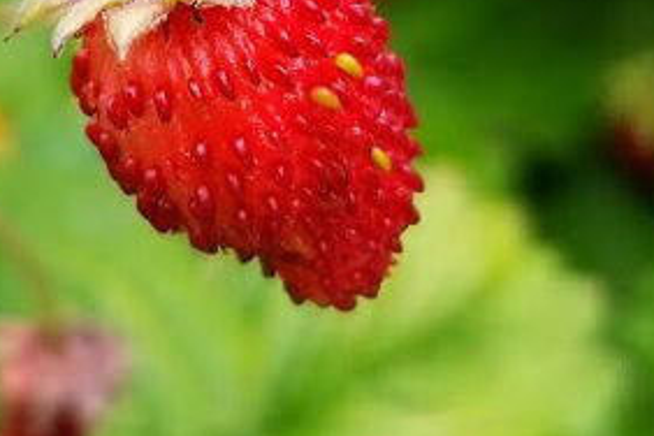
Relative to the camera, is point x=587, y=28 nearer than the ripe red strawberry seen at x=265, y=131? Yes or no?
no
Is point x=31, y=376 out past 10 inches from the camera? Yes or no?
no
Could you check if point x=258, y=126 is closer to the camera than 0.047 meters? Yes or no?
no
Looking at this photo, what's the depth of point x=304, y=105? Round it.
12 centimeters
